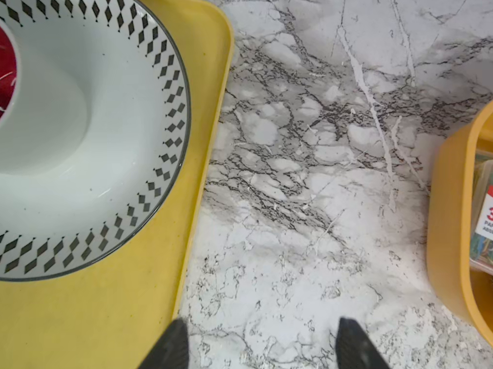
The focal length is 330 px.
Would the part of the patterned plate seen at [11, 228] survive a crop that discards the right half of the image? yes
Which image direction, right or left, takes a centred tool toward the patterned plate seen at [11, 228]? left
